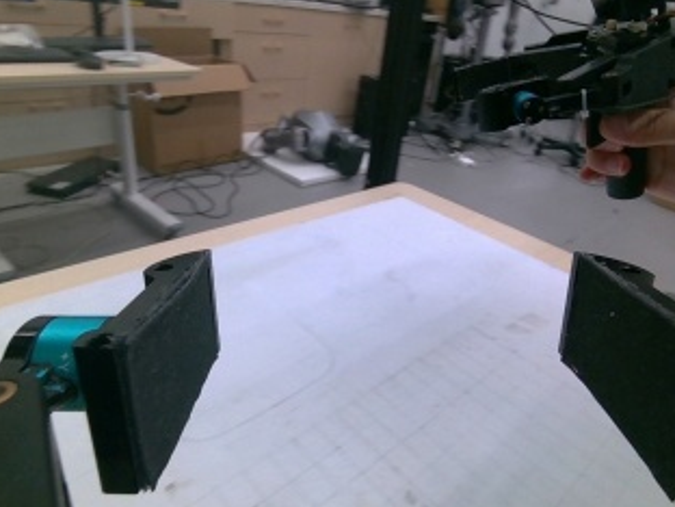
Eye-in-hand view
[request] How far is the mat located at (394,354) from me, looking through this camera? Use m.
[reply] About 0.406 m.
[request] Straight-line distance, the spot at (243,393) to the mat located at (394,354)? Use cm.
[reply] Approximately 13.3 cm.
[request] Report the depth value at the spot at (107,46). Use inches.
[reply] The depth is 64.6 in.
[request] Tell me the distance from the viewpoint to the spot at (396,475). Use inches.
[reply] Roughly 11.9 in from the viewpoint.
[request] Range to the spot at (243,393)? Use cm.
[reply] It's 35.1 cm away.
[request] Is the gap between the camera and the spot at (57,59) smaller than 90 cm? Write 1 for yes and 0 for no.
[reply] 0
